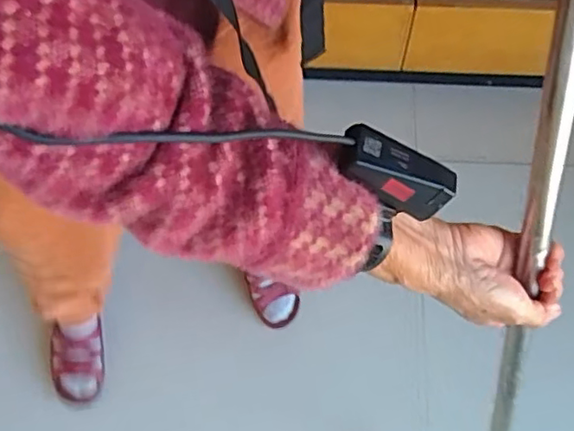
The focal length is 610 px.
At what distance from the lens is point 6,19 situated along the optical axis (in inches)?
8.38

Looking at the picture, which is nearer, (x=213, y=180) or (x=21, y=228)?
(x=213, y=180)

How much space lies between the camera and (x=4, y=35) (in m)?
0.21

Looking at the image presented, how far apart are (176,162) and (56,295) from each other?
0.63 metres

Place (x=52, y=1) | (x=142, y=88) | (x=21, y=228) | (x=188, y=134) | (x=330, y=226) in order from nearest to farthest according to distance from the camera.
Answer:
(x=52, y=1) → (x=142, y=88) → (x=188, y=134) → (x=330, y=226) → (x=21, y=228)

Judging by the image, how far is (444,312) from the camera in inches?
43.43

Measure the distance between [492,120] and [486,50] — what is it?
26.8cm

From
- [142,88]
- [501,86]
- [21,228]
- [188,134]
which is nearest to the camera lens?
[142,88]

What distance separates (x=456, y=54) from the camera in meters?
1.10

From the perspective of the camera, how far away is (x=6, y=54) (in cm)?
21.6

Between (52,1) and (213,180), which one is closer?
(52,1)

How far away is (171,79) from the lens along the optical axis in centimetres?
28.1

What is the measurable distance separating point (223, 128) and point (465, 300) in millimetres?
213

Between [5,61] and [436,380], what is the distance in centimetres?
98.7

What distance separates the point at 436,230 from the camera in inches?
16.49

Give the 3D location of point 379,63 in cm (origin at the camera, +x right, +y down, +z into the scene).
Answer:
(18.0, -29.7, 119.7)

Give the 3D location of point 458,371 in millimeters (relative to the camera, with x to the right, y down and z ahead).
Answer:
(299, 272, 1063)

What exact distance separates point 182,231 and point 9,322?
940 millimetres

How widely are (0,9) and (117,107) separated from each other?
0.06m

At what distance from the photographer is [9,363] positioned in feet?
3.56

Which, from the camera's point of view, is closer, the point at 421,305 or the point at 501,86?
the point at 421,305

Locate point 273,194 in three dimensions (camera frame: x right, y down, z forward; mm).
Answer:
(-7, -11, 320)

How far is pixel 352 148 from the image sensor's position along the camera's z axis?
13.73 inches
